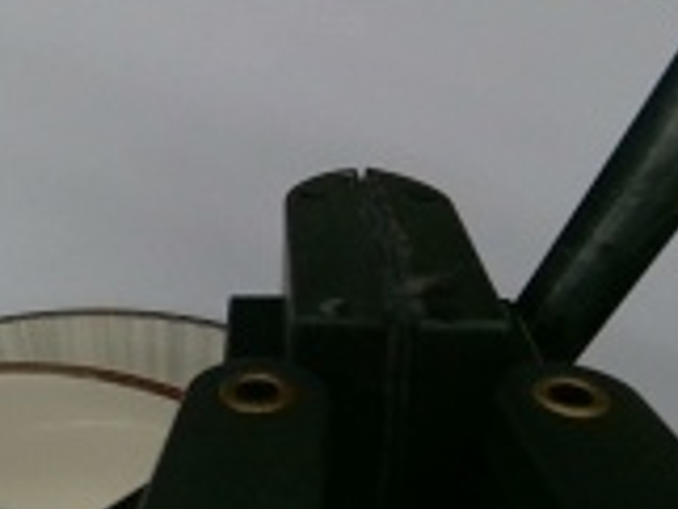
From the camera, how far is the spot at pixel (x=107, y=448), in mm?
114 mm
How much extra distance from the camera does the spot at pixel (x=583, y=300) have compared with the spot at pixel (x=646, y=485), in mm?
26 mm
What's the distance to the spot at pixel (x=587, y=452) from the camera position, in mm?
67 mm
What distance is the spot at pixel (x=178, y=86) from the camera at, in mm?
223 mm
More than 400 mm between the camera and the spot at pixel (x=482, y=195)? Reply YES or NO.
NO
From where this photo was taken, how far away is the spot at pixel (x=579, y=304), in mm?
91 mm
